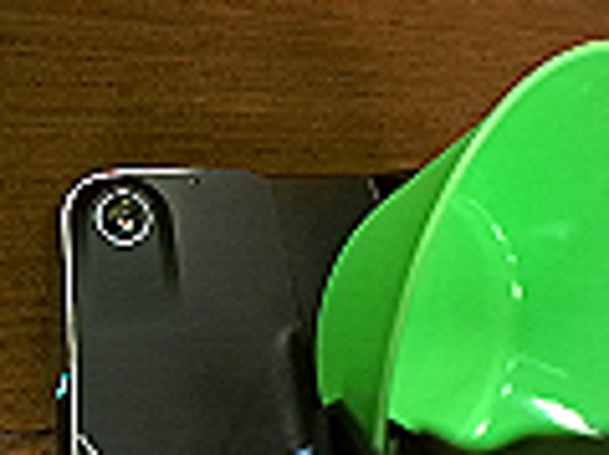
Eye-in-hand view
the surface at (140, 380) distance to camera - 0.420 m
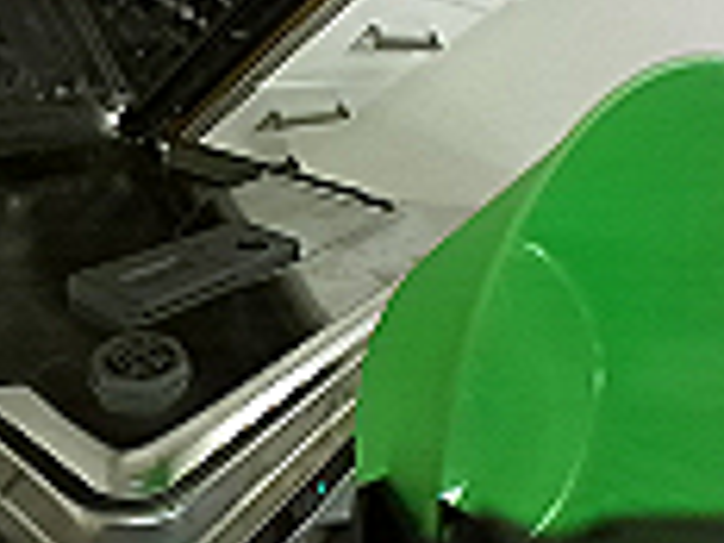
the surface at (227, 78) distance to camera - 0.830 m
